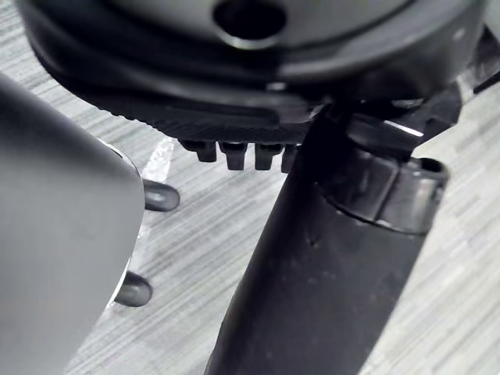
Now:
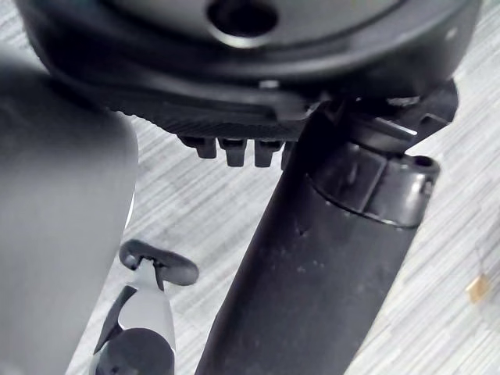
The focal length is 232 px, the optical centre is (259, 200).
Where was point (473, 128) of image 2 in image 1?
[489, 205]
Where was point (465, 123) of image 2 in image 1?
[481, 200]
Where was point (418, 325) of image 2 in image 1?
out of view
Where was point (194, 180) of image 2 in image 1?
[226, 251]
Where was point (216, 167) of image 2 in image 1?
[247, 238]
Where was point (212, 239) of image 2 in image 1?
hidden
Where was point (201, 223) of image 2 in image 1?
[229, 293]
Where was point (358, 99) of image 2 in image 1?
on the gripper
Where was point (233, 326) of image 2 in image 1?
on the gripper
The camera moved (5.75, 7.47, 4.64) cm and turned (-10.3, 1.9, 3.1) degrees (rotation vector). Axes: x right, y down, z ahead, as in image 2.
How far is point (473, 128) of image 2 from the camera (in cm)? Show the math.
In image 1: (489, 205)
Lens distortion: small
Without the rotation = (489, 205) rotated by (10.3, -1.9, -3.1) degrees = (477, 151)
Shift in y = 151 − 128 = 23 px
Pixels from centre = 151 − 200 = -49 px
Depth = (focal length × move down − pixels from centre × move ahead) ÷ shift = (232 × 7.47 − (-49) × 4.64) ÷ 23 = (1733.04 − (-227.36)) ÷ 23 = 1960.4 ÷ 23 = 85.2 cm
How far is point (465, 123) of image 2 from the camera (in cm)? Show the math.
In image 1: (481, 200)
Lens distortion: small
Without the rotation = (481, 200) rotated by (10.3, -1.9, -3.1) degrees = (470, 147)
Shift in y = 147 − 123 = 24 px
Pixels from centre = 147 − 200 = -53 px
Depth = (focal length × move down − pixels from centre × move ahead) ÷ shift = (232 × 7.47 − (-53) × 4.64) ÷ 24 = (1733.04 − (-245.92)) ÷ 24 = 1978.96 ÷ 24 = 82.5 cm
